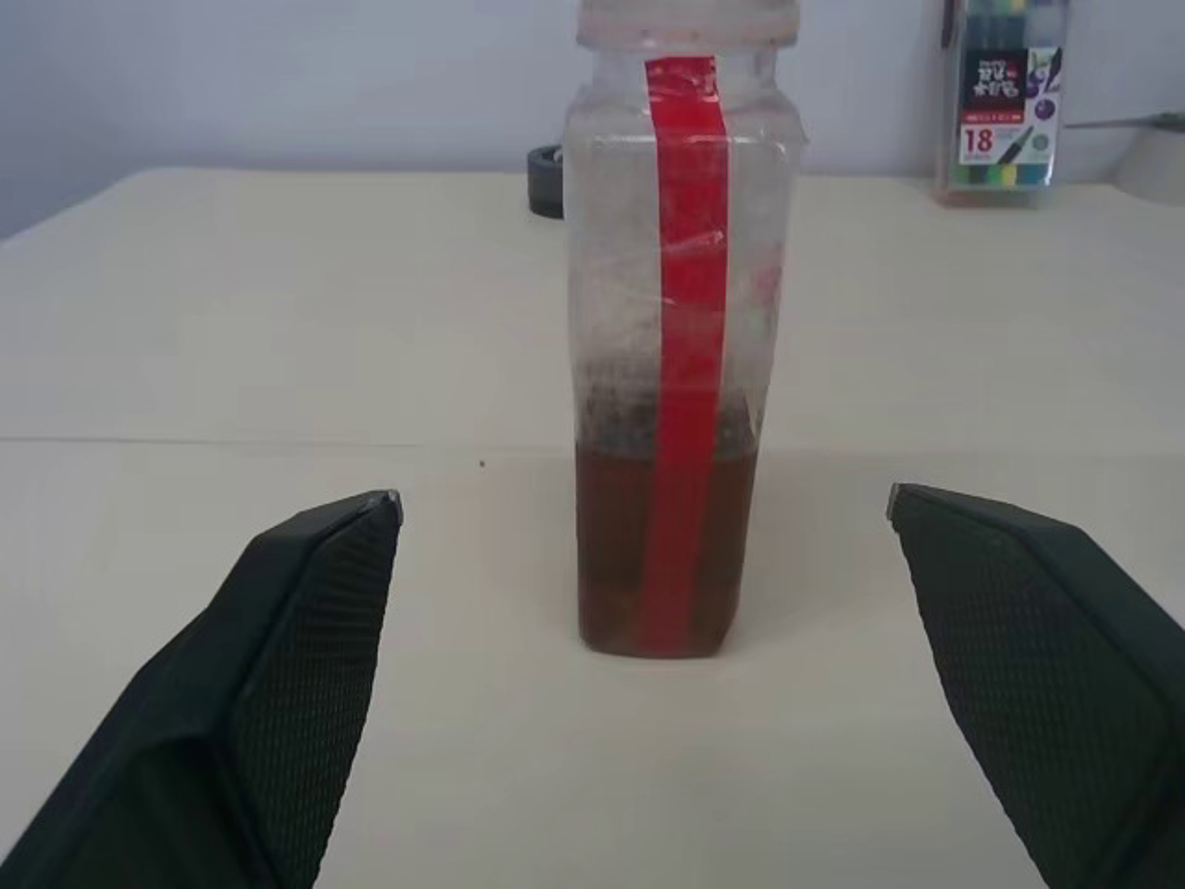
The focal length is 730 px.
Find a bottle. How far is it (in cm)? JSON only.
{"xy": [686, 139], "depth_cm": 13.0}
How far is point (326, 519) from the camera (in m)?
0.084
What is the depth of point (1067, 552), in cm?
7.2
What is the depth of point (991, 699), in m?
0.078
